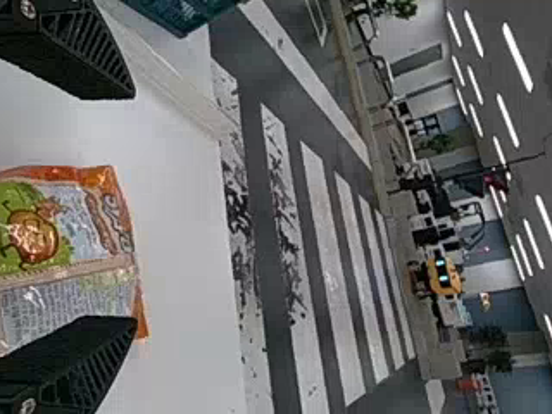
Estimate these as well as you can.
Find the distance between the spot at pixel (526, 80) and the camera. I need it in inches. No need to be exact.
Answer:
The camera is 223 inches from the spot at pixel (526, 80).
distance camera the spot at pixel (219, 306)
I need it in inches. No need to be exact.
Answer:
That's 20 inches.
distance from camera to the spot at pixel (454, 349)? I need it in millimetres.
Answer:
It's 6907 millimetres away.
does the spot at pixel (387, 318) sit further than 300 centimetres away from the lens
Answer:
yes
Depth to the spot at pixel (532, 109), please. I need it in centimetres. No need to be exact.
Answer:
About 598 centimetres.
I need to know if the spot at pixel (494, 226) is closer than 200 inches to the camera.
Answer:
no
